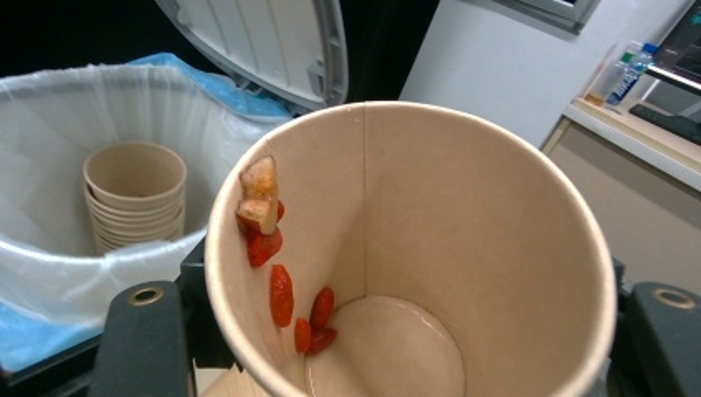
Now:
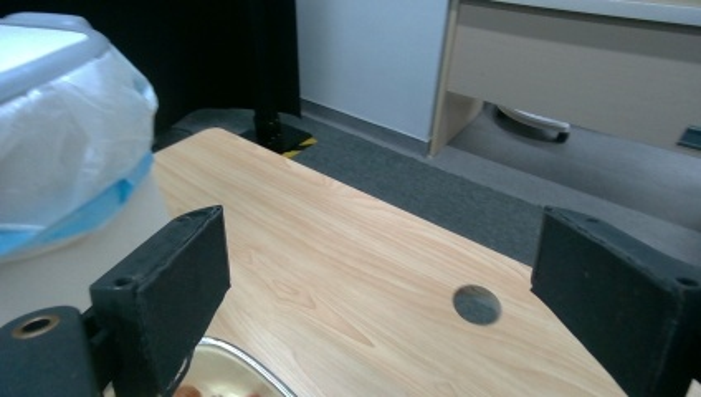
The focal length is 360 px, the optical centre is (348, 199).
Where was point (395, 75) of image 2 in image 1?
hidden
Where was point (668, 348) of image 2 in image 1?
on the gripper
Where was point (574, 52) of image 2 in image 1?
[670, 221]
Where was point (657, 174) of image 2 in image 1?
out of view
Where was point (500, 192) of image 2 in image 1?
hidden
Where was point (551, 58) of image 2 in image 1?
[642, 216]
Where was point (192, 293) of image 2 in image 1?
on the gripper
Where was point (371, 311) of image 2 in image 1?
out of view
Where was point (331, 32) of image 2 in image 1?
[432, 96]
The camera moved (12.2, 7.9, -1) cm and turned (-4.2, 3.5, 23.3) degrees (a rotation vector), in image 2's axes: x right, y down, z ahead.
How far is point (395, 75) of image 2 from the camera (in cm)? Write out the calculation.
Match in image 1: hidden, so can't triangulate
Estimated depth: about 155.9 cm
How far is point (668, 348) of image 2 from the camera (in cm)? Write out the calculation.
Match in image 1: it moves with the camera, so can't triangulate
Estimated depth: about 6.0 cm
